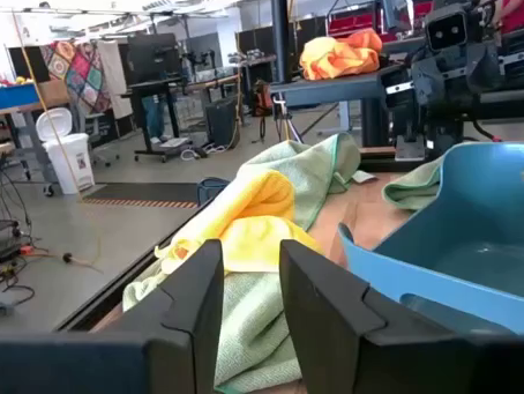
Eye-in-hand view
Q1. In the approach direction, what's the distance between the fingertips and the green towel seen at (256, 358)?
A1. about 13.9 cm

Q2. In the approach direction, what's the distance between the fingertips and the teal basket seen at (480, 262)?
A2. about 24.8 cm

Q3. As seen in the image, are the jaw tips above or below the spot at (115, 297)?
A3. above

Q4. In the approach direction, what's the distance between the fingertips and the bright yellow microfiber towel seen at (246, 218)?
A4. about 24.0 cm

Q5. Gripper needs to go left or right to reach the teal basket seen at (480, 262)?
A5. right

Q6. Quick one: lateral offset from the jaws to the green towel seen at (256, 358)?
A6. right 2.1 cm

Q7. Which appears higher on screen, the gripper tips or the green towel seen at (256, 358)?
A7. the gripper tips

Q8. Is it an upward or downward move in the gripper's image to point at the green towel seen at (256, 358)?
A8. down

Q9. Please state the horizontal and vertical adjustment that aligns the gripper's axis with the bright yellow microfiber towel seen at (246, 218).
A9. right 1.7 cm and down 9.7 cm

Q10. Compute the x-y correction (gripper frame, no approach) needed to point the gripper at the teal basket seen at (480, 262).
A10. right 26.8 cm and down 15.2 cm

